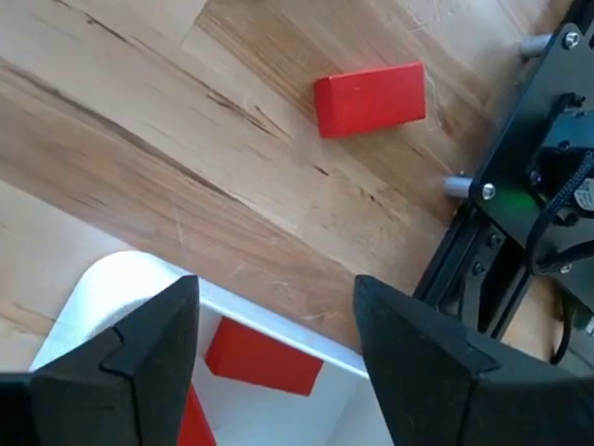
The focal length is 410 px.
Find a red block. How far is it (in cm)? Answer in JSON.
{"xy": [369, 100], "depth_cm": 21.1}
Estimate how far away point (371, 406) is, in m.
0.256
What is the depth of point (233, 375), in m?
0.207
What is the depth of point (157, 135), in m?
0.185
